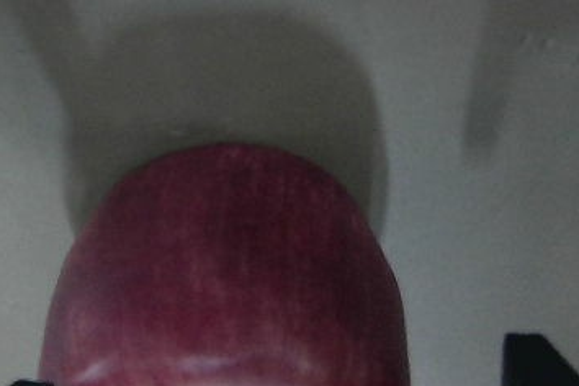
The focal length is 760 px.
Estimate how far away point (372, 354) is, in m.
0.14
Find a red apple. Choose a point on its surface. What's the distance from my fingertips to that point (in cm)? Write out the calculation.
Where the fingertips would meet: pixel (266, 353), depth ≈ 16.0 cm
Red apple: pixel (226, 336), depth ≈ 13.3 cm
Ahead = object depth − fingertip depth = 13.3 − 16.0 = -2.7 cm
Right of the fingertips ≈ -0.9 cm
Down from the fingertips ≈ -1.3 cm
Total distance = √(ahead² + right² + down²) = √((-2.7)² + (-0.9)² + (-1.3)²) = 3.1 cm
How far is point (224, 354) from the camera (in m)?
0.13
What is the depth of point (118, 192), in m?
0.17
